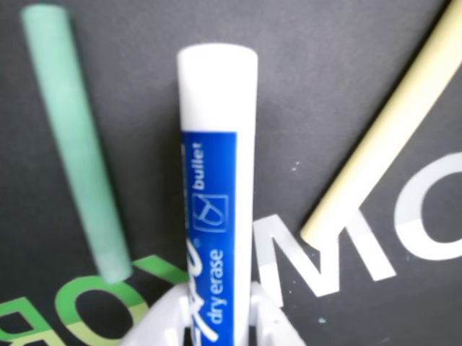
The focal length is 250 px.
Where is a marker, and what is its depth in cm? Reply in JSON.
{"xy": [217, 72], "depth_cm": 5.2}
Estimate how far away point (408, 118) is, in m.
0.07
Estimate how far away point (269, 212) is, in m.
0.08
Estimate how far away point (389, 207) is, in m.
0.08
